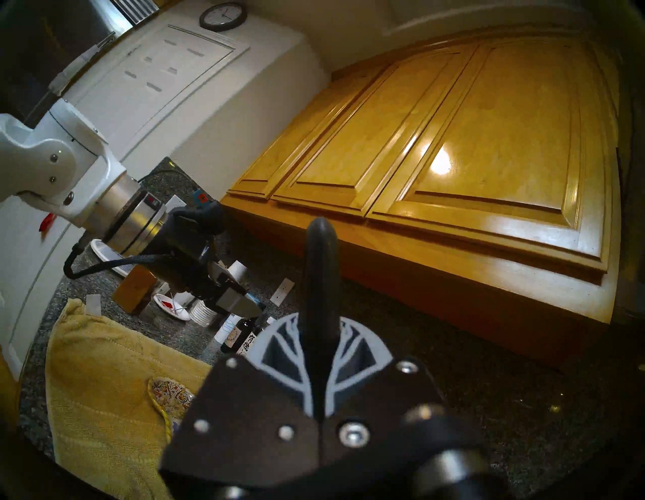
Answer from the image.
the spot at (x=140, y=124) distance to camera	1015 millimeters.
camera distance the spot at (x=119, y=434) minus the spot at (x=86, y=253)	-443 millimeters.
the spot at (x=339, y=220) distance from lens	588 millimeters.
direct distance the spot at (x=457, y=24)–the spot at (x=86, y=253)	1671 millimeters.
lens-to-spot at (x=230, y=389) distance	67 millimeters.
